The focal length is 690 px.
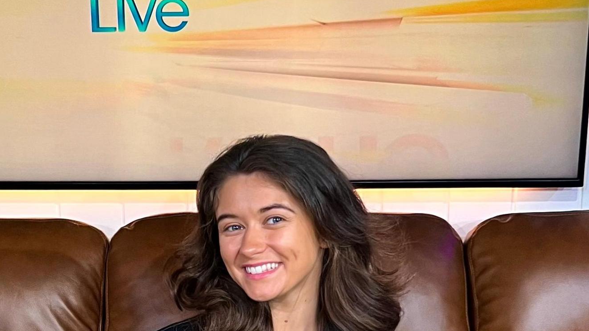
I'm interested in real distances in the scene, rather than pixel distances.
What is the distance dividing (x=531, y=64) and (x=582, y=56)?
127 millimetres

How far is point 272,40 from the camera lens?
5.71 feet

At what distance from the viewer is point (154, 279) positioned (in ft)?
5.10

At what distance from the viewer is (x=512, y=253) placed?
1.61m

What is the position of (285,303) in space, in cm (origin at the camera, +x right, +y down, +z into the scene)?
(-2, 26, 129)

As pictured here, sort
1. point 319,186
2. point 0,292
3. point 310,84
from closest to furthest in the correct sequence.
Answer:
point 319,186, point 0,292, point 310,84

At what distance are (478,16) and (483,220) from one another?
1.68ft

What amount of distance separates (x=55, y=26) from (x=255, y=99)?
53 cm

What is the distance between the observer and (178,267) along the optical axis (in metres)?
1.54

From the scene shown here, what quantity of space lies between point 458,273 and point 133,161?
85 centimetres

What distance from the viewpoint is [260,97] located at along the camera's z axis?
177 cm

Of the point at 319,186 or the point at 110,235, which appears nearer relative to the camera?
the point at 319,186

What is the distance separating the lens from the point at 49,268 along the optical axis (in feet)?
5.05

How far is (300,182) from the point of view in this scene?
1202mm

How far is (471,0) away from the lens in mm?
1744

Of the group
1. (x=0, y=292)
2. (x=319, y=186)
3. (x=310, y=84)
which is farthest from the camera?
(x=310, y=84)

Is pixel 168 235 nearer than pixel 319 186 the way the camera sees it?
No

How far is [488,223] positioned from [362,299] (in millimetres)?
518

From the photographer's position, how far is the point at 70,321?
1532mm

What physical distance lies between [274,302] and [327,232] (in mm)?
177

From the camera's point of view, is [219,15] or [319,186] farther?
[219,15]

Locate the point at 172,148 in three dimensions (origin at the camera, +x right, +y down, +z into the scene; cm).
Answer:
(-32, -4, 177)

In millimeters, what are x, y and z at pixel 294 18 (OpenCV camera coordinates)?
(-2, -365, 1731)
